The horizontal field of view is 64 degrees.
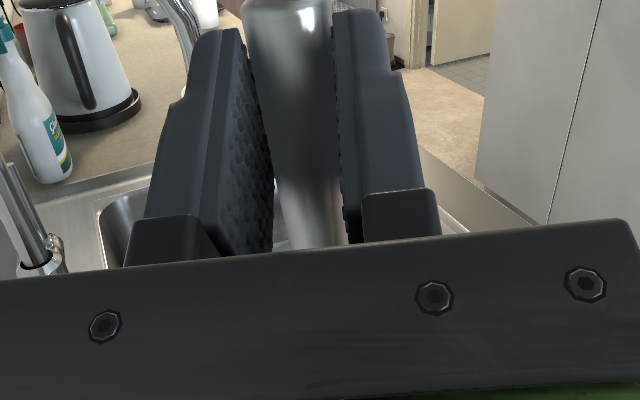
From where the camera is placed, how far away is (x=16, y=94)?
2.353 feet

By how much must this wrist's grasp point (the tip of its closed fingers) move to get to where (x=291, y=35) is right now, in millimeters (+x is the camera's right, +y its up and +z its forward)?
(-1, 6, -18)

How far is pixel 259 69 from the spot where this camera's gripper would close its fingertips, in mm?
14

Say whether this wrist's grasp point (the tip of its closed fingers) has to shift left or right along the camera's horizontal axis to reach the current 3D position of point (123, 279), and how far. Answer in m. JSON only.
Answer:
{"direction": "left", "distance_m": 0.023}

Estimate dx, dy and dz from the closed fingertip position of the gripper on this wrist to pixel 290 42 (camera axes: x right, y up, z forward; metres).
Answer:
(-0.001, 0.005, -0.017)

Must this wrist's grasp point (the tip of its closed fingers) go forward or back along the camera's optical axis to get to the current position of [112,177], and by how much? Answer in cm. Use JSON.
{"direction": "forward", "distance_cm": 66.4}

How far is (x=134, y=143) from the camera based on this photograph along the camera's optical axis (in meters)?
0.883

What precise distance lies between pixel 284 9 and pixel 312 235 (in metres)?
0.057

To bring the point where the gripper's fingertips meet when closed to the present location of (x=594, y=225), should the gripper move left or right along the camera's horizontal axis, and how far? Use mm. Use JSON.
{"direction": "right", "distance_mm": 40}

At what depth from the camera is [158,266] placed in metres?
0.072

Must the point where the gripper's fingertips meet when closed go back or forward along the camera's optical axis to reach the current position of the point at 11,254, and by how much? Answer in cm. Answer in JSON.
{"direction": "forward", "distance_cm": 52.0}

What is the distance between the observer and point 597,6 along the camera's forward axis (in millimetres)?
1441

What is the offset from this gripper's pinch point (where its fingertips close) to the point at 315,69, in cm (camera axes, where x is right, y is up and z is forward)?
(0.4, 0.0, -1.3)

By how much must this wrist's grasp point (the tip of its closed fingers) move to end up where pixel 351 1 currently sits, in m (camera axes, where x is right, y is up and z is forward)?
(0.240, 1.452, 3.696)

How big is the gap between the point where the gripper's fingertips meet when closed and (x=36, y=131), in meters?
0.730

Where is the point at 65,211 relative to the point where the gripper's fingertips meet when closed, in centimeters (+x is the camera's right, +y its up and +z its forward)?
(-34.8, -4.5, 58.2)

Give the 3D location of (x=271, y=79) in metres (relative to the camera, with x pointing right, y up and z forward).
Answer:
(-0.011, 0.027, 0.116)

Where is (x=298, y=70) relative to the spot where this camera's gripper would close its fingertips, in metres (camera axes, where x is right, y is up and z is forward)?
(0.000, -0.001, -0.014)

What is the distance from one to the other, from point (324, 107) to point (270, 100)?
1.3cm

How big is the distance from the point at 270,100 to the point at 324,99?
13mm
